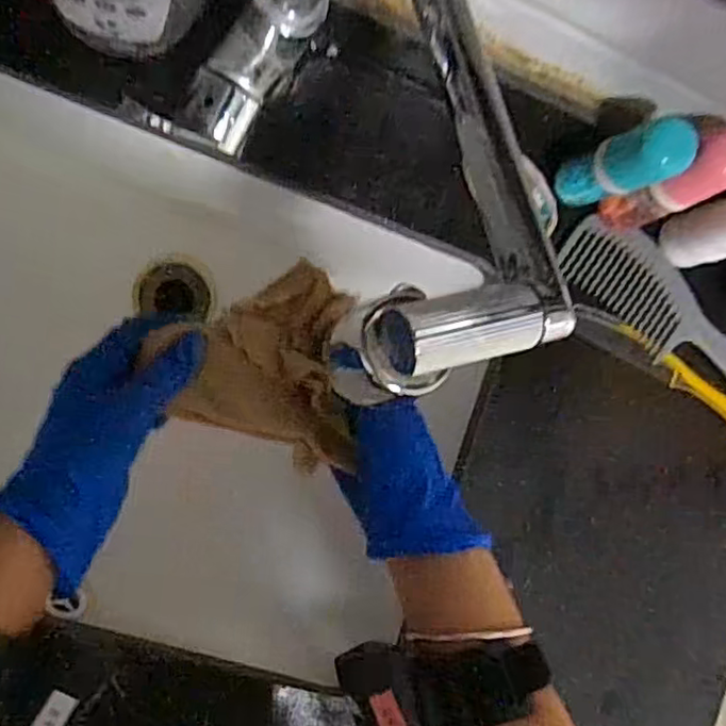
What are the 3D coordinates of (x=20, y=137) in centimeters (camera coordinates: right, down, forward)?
(-24.9, -16.3, 45.6)

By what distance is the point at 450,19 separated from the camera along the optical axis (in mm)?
290

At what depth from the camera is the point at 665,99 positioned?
17.28 inches

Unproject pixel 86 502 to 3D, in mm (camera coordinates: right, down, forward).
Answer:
(-145, 73, 330)

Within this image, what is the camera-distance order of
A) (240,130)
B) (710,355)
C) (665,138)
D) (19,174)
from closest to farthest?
(240,130), (665,138), (19,174), (710,355)

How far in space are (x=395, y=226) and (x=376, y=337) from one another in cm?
20.7

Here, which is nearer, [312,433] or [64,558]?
[64,558]

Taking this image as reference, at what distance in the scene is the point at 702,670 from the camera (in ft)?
1.77

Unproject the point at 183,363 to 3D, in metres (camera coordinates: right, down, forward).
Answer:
(-0.104, 0.001, 0.368)

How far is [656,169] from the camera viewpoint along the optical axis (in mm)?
418

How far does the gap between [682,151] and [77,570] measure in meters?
0.40

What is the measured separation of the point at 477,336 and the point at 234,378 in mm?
175

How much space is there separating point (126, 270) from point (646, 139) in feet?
1.29

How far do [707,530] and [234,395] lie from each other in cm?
39.4

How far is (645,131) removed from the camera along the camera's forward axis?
0.42 metres

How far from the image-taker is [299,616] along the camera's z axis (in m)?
0.51

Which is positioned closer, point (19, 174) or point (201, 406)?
point (201, 406)

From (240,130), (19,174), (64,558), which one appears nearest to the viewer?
(64,558)

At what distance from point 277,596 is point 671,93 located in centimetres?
43.3

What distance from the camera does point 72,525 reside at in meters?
0.32

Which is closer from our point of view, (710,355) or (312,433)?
(312,433)

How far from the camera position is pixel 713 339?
51.4cm

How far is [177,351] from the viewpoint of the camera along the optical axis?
367mm
